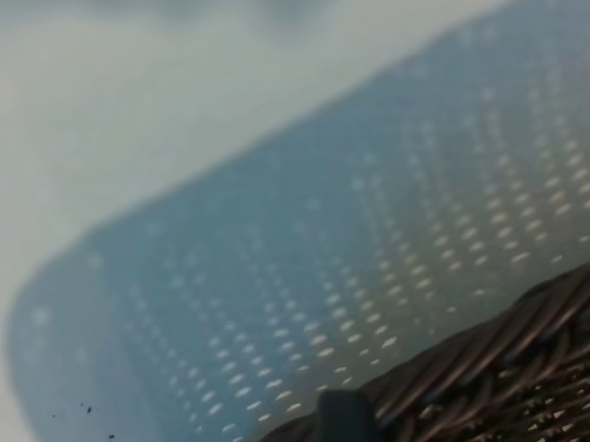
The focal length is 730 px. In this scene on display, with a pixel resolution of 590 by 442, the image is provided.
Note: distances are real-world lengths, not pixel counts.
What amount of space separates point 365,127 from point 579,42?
0.076 meters

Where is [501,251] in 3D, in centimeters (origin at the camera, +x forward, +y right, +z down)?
(24.3, 6.7, 1.0)

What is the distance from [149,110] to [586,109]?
0.141 m

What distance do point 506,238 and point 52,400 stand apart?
0.152 metres

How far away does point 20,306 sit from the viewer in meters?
0.219

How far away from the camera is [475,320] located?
0.244 meters

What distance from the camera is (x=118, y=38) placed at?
0.217m

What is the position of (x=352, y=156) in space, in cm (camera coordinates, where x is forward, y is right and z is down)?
(23.2, 1.8, -2.0)

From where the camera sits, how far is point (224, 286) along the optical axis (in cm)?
22.9

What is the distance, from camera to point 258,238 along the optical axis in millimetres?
229

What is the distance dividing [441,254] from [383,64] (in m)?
0.064

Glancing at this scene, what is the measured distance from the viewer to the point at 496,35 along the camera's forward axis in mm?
237

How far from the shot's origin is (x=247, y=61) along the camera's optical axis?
22.4cm

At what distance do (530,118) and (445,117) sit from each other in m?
0.028

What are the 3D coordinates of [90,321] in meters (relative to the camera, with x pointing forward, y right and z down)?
(0.223, -0.063, 0.031)

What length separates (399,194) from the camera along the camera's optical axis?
0.774 feet

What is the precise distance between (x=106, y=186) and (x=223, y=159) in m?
0.037

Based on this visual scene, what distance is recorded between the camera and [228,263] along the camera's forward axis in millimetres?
228
